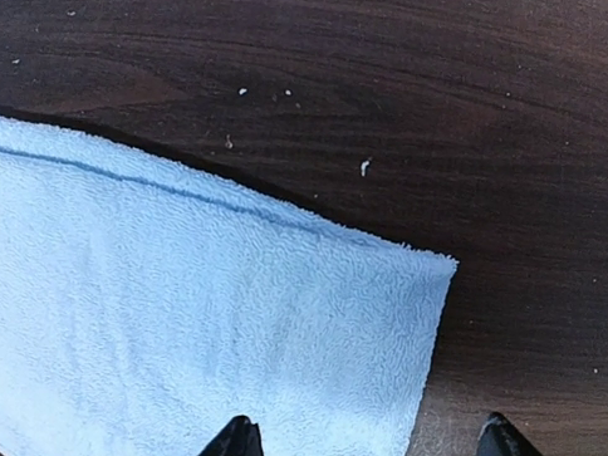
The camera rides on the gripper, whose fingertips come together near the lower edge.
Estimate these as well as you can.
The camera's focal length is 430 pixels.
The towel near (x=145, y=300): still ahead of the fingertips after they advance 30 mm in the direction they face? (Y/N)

Y

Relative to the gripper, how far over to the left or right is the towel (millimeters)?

95 mm left

